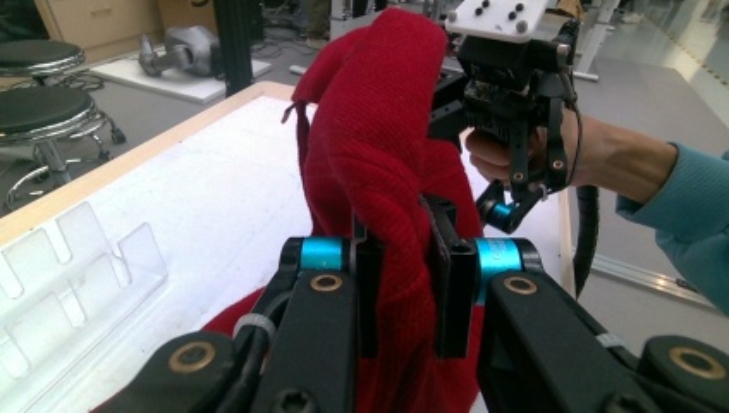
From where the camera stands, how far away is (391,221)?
80mm

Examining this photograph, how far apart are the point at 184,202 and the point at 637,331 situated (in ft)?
4.589

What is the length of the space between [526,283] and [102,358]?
31.9 centimetres

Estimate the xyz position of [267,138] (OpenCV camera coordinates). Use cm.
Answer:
(-14.2, -9.9, 54.3)

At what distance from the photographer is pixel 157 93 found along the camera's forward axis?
2.160m

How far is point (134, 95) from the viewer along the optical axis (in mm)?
2135

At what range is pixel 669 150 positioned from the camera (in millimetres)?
276

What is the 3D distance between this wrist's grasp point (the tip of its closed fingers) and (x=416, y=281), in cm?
3.5

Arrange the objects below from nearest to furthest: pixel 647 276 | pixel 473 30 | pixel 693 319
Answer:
pixel 473 30 < pixel 693 319 < pixel 647 276

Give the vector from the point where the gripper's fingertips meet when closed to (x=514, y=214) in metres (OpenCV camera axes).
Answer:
(0.083, -0.003, 0.117)

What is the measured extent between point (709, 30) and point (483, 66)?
385.2 cm

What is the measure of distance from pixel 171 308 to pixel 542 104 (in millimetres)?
324

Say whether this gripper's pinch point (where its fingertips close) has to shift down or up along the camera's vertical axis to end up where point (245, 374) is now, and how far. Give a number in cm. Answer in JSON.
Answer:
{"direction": "down", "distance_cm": 1.8}

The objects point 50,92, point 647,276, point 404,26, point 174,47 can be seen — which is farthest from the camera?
point 174,47

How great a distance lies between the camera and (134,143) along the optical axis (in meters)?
1.727

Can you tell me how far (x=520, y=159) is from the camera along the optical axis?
230mm

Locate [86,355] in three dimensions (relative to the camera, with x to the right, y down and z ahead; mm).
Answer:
(-207, 111, 276)

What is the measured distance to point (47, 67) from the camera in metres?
1.297

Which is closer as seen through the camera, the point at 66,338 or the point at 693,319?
the point at 66,338

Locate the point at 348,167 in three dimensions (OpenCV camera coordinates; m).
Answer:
(-0.004, -0.008, 0.081)

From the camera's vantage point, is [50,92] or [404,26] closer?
[404,26]

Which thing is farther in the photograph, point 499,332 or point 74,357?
point 74,357

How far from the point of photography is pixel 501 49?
0.214 m

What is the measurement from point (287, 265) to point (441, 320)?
37 mm

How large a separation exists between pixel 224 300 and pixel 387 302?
0.924ft

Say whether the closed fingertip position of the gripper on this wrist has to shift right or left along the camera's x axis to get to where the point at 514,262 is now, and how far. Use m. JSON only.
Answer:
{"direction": "right", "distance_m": 0.023}

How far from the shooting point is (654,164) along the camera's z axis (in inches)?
10.81
